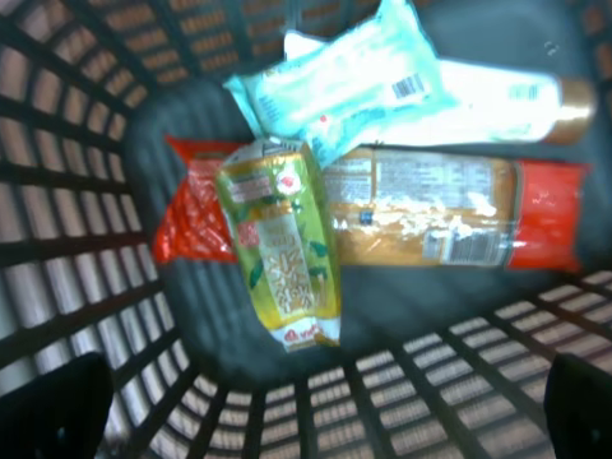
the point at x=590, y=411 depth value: 2.8 inches
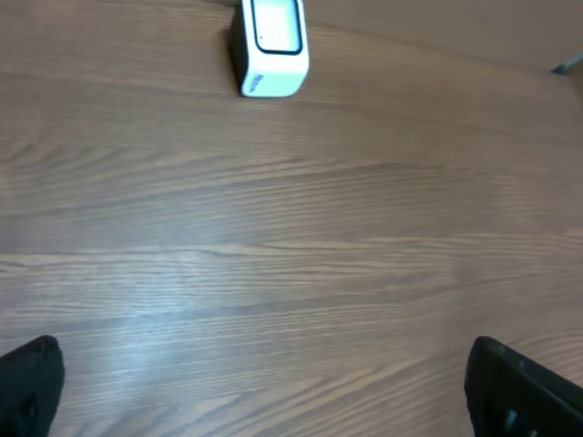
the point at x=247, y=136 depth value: 20.7 inches
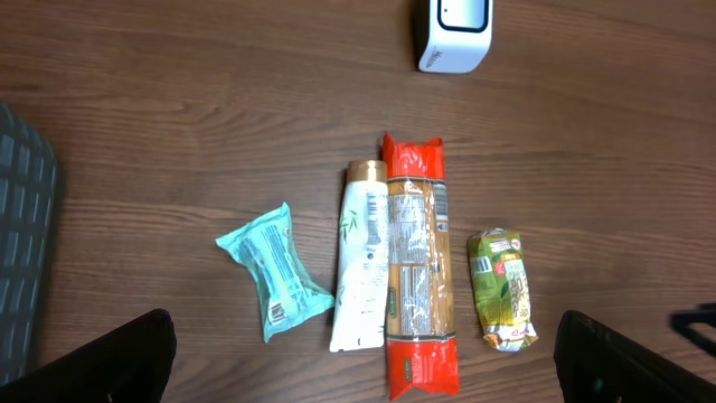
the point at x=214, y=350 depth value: 15.0 inches
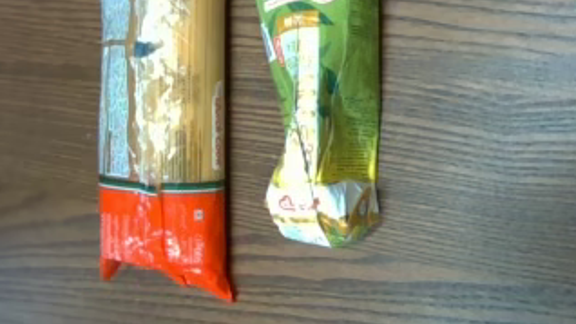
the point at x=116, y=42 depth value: 13.2 inches
